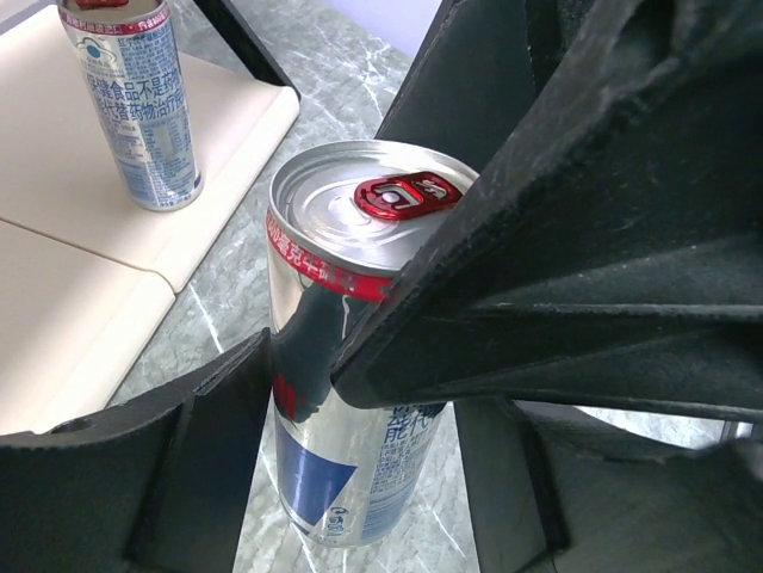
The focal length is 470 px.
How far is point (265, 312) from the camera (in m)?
0.333
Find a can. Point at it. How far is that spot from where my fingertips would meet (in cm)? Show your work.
Where the fingertips would meet: pixel (361, 345), depth: about 14.9 cm
Can: pixel (123, 38), depth: about 23.4 cm
Forward = object depth - fingertip depth = 23.4 - 14.9 = 8.5 cm
Right of the fingertips: about -12.4 cm
Down from the fingertips: about -14.5 cm
Distance = sqrt(forward^2 + right^2 + down^2) = sqrt(8.5^2 + (-12.4)^2 + (-14.5)^2) = 20.9 cm
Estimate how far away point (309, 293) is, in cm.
9.2
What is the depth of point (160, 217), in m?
0.330
